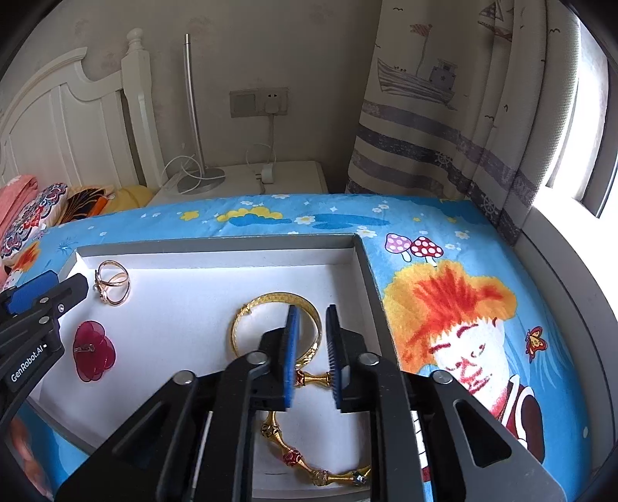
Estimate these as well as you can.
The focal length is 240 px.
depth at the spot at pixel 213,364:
12.9 cm
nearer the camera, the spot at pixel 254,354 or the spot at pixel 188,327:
The spot at pixel 254,354
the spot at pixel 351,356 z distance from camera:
8.0 cm
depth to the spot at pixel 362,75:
54.6 cm
